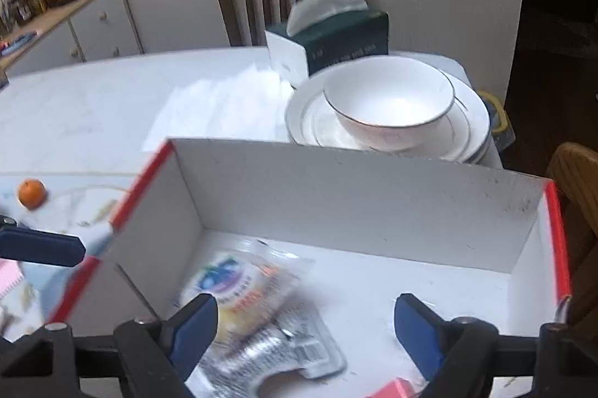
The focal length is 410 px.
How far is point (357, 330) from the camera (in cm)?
29.5
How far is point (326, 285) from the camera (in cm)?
32.4
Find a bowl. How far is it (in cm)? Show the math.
Position in the image: (388, 101)
Edge pixels: (329, 103), (453, 103)
Apparent size = 453 - 329 = 124 px
Real size ≈ 10.9 cm
Depth = focal length × real size / apparent size = 410 × 10.9 / 124 = 36.0 cm
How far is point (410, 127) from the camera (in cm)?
31.6
